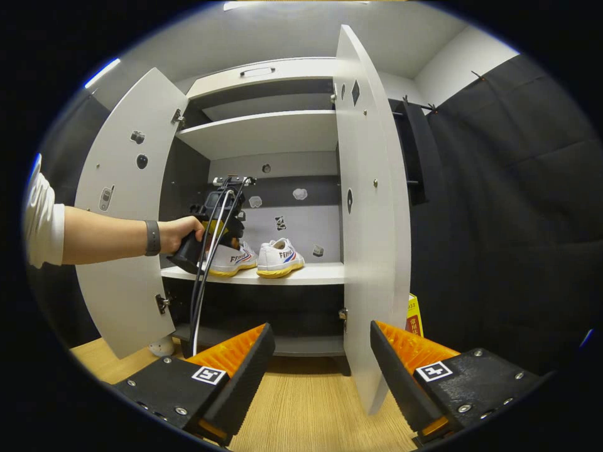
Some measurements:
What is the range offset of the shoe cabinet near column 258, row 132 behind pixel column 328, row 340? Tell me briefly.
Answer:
9.0 cm, approximately.
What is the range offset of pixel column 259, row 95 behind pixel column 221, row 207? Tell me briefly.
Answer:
14.4 cm, approximately.
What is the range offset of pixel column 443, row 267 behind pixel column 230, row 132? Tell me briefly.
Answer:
22.4 cm, approximately.
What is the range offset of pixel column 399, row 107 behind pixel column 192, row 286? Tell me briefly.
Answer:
29.0 cm, approximately.
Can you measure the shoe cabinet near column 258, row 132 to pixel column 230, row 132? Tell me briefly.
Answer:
They're about 8.3 cm apart.
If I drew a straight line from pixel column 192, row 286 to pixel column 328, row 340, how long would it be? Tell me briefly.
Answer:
Around 46.4 cm, point to point.
